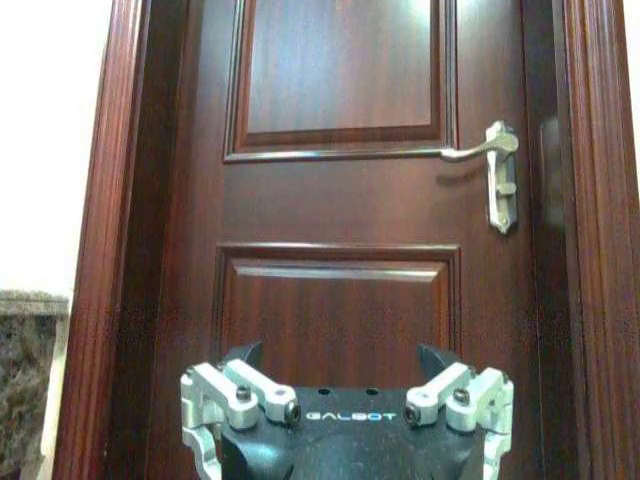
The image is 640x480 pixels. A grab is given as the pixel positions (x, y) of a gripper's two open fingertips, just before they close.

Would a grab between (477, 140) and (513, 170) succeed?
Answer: Yes

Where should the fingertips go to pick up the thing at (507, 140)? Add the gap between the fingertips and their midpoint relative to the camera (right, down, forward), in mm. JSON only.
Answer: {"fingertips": [[466, 177], [490, 134]], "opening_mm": 70, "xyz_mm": [259, -110, 552]}

